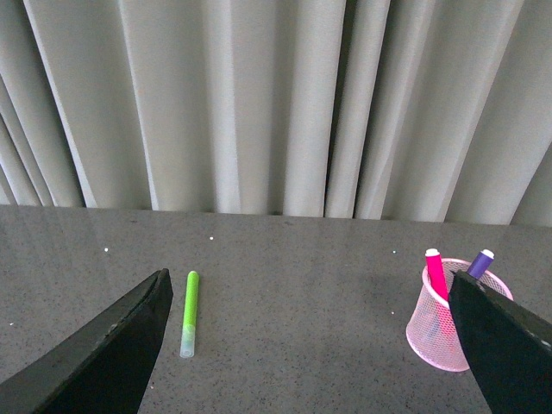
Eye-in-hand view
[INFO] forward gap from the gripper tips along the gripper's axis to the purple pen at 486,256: 19.0 centimeters
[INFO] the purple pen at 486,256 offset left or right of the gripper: 19.7 centimeters right
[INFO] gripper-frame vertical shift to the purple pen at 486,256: 13.6 centimeters down
